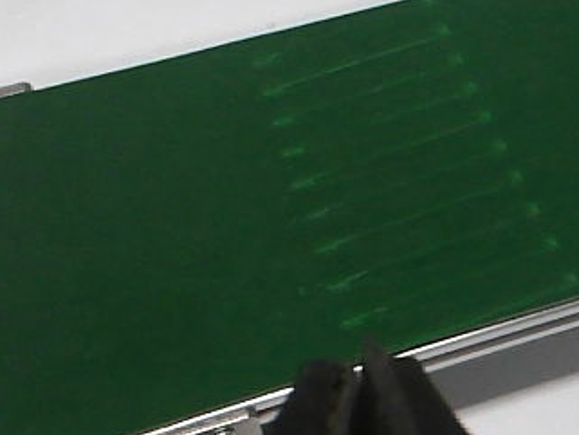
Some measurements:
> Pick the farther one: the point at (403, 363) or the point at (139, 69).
the point at (139, 69)
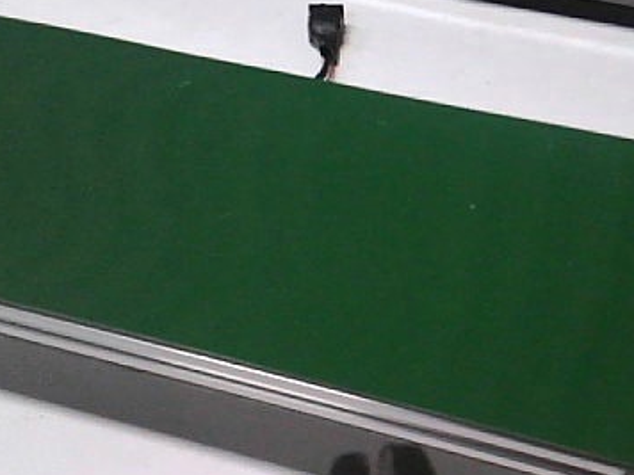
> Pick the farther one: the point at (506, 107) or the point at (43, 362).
the point at (506, 107)
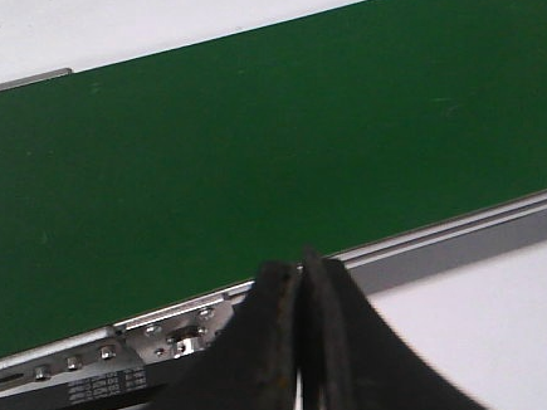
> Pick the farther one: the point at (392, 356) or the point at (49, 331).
the point at (49, 331)
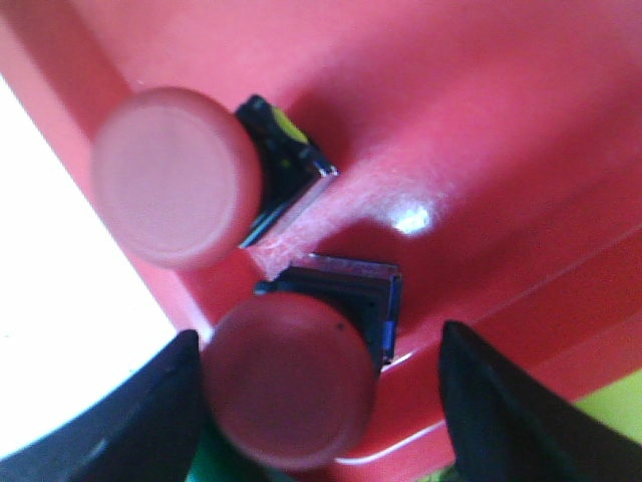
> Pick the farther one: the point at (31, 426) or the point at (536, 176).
the point at (31, 426)
